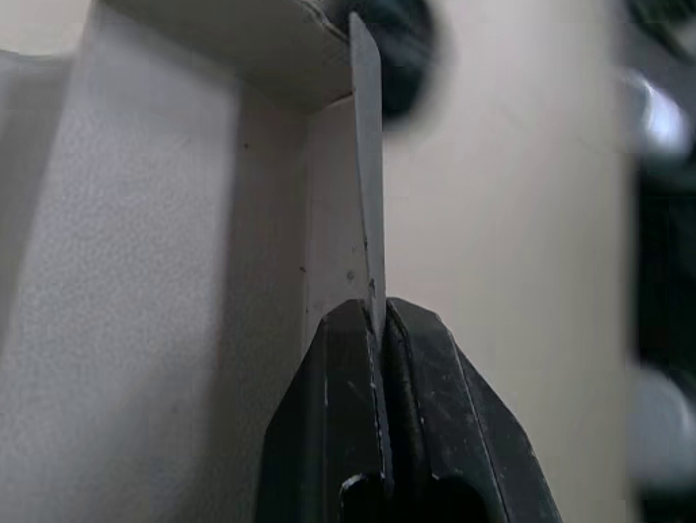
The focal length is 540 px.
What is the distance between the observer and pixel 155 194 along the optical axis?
109 millimetres

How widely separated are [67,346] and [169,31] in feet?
0.240

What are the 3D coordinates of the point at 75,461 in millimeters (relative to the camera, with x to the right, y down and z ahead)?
(-44, 32, 83)

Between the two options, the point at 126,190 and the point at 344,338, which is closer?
the point at 344,338

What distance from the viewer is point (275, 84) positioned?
0.129 m

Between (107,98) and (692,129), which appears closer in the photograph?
(107,98)

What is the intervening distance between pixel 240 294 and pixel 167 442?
3.4 centimetres

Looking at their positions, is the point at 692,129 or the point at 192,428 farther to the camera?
the point at 692,129

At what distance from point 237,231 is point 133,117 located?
0.033 meters

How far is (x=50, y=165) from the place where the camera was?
9.8 cm

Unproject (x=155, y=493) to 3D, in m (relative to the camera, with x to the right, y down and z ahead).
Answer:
(-0.032, 0.039, 0.087)

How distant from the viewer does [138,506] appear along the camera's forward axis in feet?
0.278

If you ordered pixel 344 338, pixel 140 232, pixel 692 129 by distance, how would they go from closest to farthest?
pixel 344 338
pixel 140 232
pixel 692 129

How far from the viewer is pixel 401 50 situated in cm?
18.3

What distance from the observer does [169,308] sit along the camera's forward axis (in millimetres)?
101

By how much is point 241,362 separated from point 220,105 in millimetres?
61

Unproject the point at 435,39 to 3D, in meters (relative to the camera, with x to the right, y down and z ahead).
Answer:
(0.032, -0.082, 0.197)

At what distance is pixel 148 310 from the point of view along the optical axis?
98 mm

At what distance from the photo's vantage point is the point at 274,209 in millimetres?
129

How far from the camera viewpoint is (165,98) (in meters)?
0.117

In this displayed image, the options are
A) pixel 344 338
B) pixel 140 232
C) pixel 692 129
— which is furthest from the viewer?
pixel 692 129

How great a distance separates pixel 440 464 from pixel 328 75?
0.096 metres
